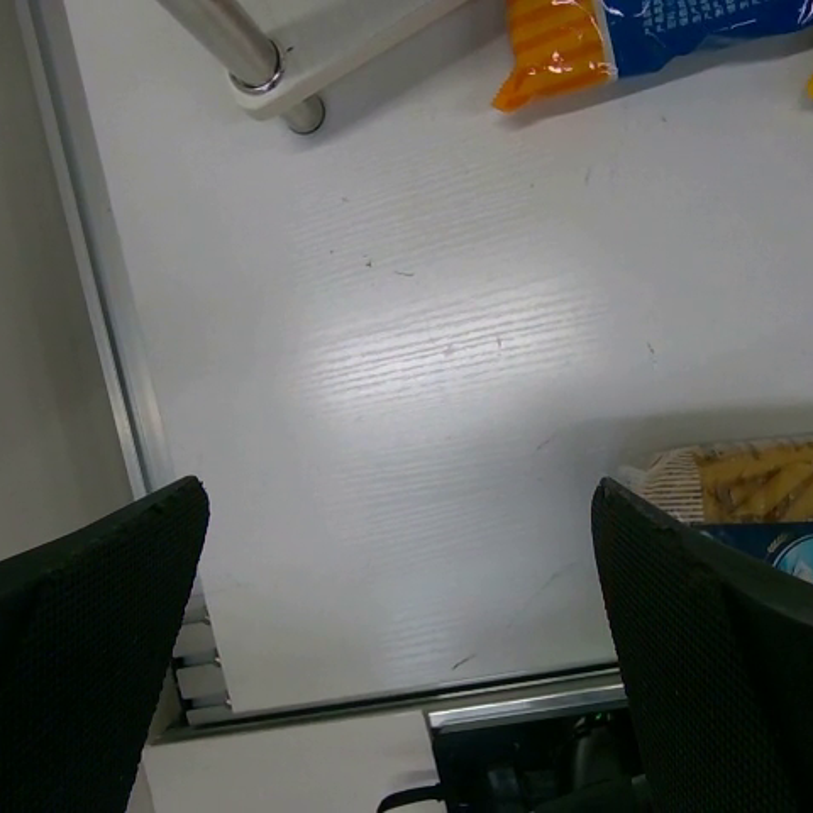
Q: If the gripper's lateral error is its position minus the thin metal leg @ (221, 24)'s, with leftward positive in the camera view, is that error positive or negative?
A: Negative
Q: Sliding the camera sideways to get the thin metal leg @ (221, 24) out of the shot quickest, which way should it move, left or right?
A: Right
